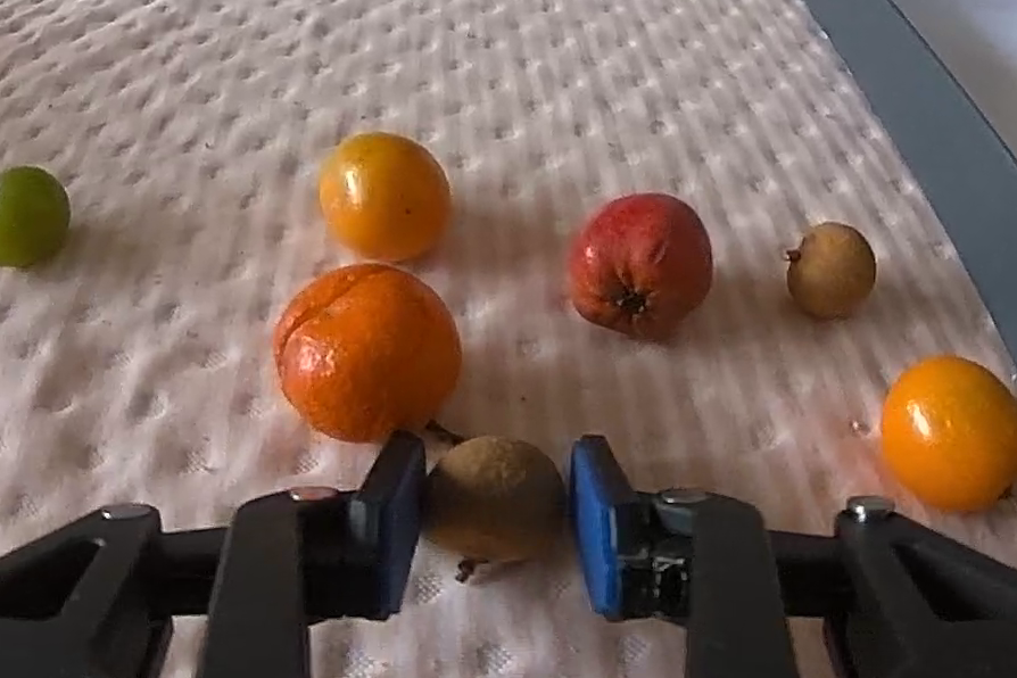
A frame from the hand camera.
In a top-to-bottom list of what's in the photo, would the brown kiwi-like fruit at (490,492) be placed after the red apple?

yes

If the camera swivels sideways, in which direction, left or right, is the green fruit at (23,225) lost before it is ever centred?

right

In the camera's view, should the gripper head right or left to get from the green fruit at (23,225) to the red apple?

right

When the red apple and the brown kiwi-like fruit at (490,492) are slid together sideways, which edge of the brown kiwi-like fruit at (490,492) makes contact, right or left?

right

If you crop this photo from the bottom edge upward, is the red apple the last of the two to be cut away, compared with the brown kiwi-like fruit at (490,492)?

yes

